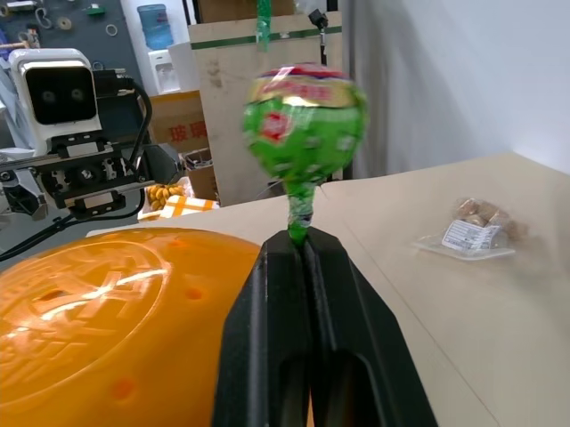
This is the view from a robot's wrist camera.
the green lollipop at [305, 123] camera distance ... 8 centimeters
camera depth of the point at [69, 266] ... 12 centimeters
the point at [120, 257] camera distance ... 12 centimeters
the green lollipop at [305, 123] to the point at [120, 257] dist ... 8 centimeters
depth to the point at [252, 284] ... 7 centimeters
lens-to-point at [44, 165] distance ... 22 centimeters
camera-to-point at [13, 65] distance ... 20 centimeters
